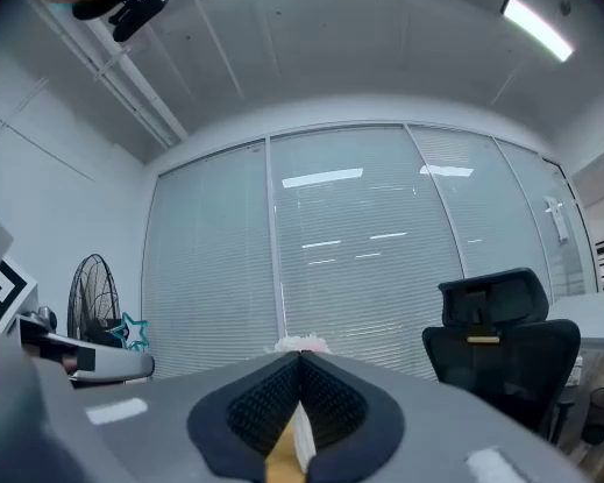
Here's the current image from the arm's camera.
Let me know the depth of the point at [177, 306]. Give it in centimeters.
Close to 98.0 centimeters.
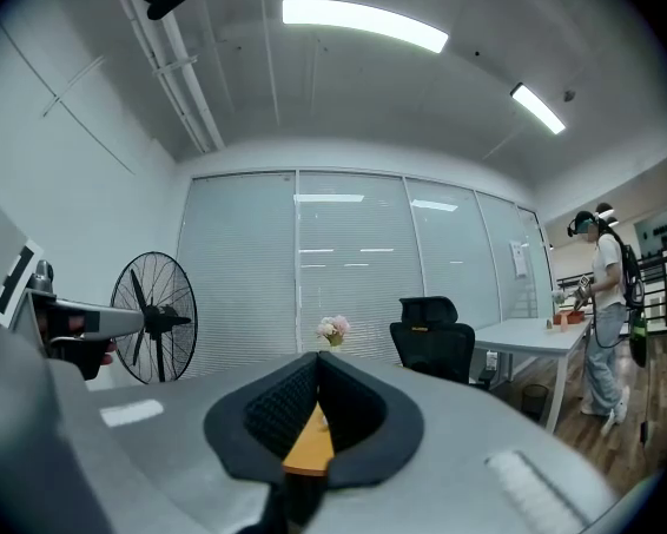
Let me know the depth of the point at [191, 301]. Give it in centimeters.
Close to 76.1 centimeters.
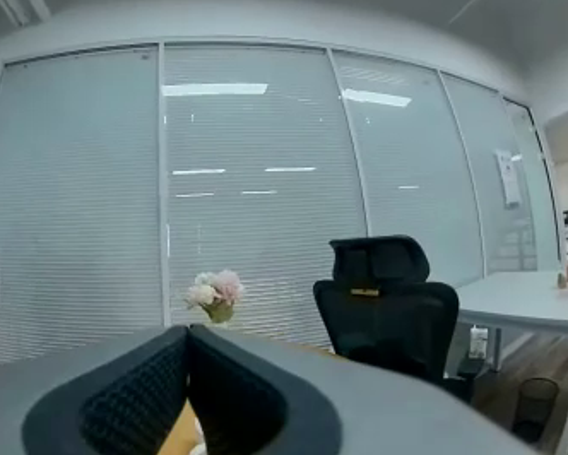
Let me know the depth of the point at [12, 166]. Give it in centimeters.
Close to 86.5 centimeters.
